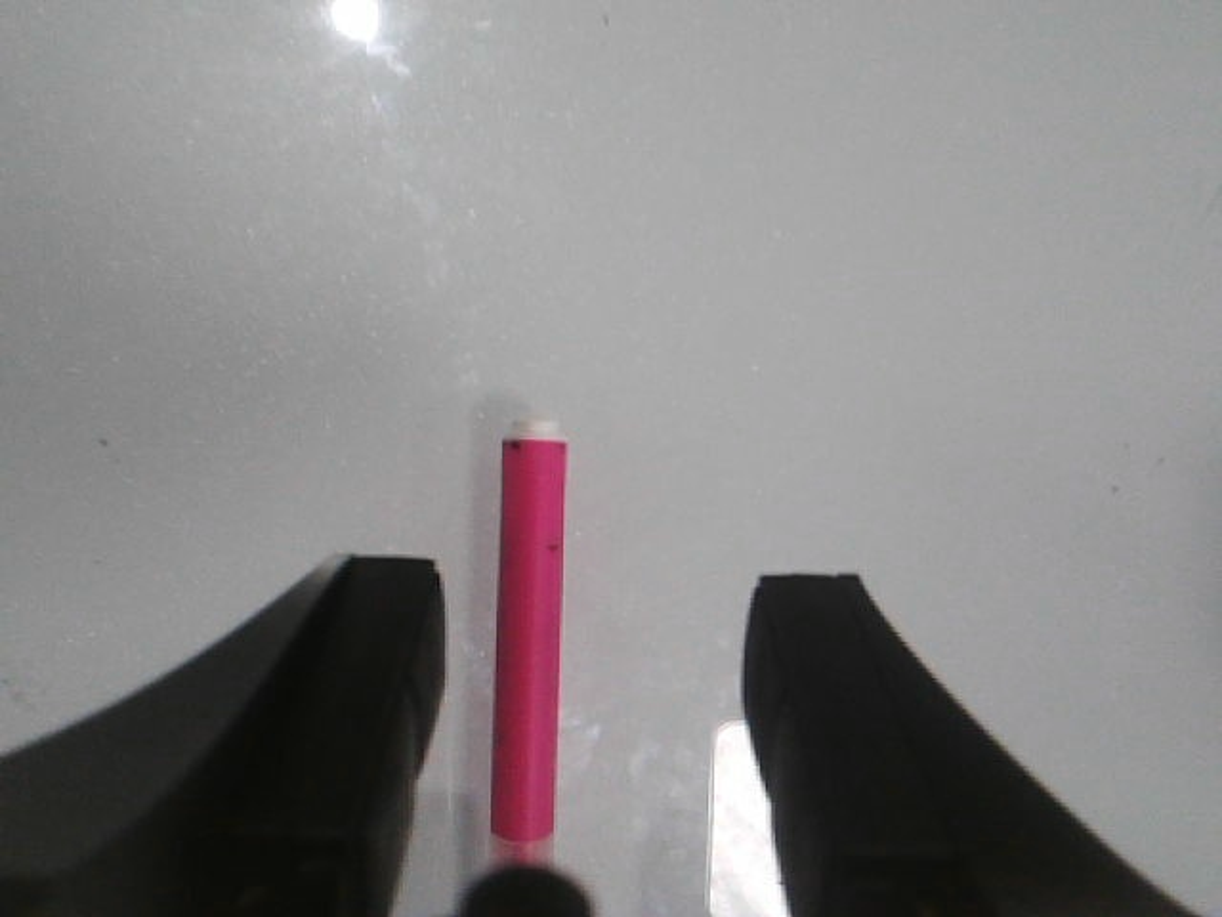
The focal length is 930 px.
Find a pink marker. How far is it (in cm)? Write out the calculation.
Pixel: (531, 449)
Opposite edges: (496, 639), (559, 641)
Span in pixels = sqrt((559 - 496)**2 + (641 - 639)**2) = 63 px
True span ~ 1.5 cm
Depth = focal length * true span / span in pixels = 930 * 1.5 / 63 = 22.1 cm
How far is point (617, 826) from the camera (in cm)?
23.2
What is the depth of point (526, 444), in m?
0.218
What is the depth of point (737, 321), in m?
0.247
